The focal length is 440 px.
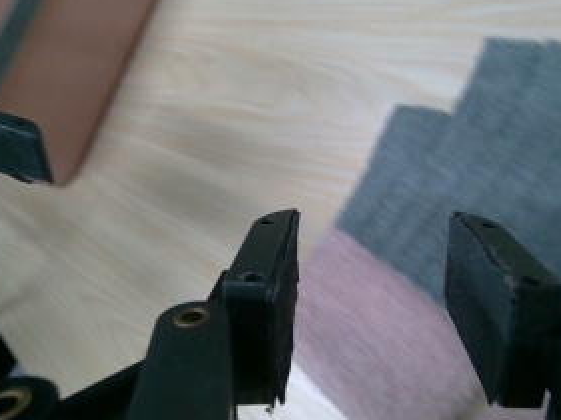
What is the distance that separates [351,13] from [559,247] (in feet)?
0.56

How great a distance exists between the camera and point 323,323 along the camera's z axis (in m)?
0.17

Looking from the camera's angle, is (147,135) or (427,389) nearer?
(427,389)

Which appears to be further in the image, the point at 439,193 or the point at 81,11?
the point at 81,11

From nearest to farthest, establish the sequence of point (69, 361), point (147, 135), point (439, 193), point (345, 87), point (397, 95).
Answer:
point (439, 193) → point (397, 95) → point (345, 87) → point (69, 361) → point (147, 135)

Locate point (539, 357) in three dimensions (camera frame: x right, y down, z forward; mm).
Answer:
(43, 24, 67)

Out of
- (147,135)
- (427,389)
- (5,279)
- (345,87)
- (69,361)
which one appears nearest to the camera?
(427,389)

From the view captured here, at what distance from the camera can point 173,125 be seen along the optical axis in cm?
32.0

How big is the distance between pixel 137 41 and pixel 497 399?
0.40 metres

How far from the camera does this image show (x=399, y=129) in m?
0.19

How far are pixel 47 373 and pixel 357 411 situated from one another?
256 mm

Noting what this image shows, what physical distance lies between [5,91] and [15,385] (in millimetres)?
329

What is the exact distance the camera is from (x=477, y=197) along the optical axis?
152 millimetres

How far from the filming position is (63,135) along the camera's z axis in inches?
14.40

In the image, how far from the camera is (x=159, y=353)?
6.2cm

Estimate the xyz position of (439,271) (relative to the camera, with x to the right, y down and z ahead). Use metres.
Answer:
(0.058, 0.022, 0.151)

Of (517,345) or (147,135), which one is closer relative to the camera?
(517,345)

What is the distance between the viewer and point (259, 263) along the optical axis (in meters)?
0.08

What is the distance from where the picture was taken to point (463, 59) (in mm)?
185

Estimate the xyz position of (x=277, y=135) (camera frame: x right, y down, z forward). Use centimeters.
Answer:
(-0.1, -4.2, 24.8)

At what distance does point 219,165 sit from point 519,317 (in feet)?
0.73

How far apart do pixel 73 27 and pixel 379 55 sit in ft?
0.84

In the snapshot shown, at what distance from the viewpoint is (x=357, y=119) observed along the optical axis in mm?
214
